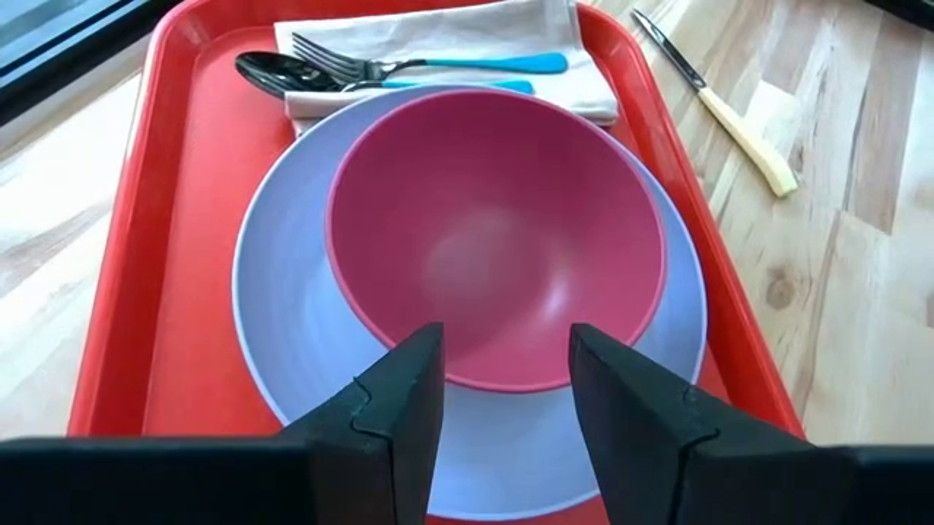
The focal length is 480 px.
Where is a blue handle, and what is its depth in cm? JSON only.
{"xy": [549, 63], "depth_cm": 37.2}
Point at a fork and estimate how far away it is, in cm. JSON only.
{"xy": [352, 70], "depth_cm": 33.4}
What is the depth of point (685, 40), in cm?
43.1
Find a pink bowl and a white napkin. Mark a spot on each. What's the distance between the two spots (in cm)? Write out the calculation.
Pink bowl: at (493, 231), depth ≈ 27.4 cm
White napkin: at (511, 28), depth ≈ 37.7 cm
Gap across the image ≈ 17.2 cm
Depth gap = 37.7 - 27.4 = 10.3 cm
Total distance = √(gap across the image² + depth gap²) = √(17.2² + 10.3²) = 20.0 cm
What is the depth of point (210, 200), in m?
0.286
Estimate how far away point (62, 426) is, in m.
0.224
